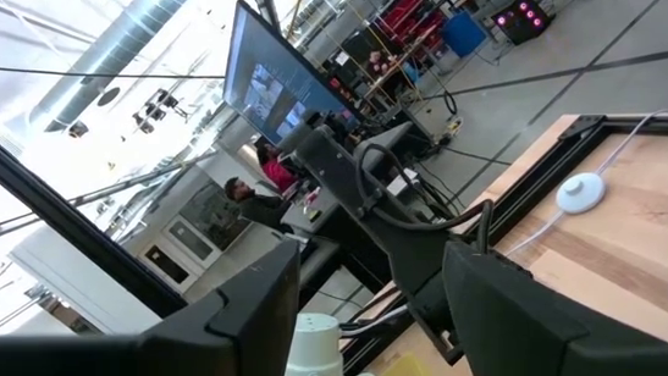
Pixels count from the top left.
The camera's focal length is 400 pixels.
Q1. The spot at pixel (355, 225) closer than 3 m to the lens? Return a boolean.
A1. true

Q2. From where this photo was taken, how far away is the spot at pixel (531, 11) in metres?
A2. 4.24

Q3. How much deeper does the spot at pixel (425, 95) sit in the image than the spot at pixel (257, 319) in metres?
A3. 5.20

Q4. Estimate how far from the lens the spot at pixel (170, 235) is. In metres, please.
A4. 4.86

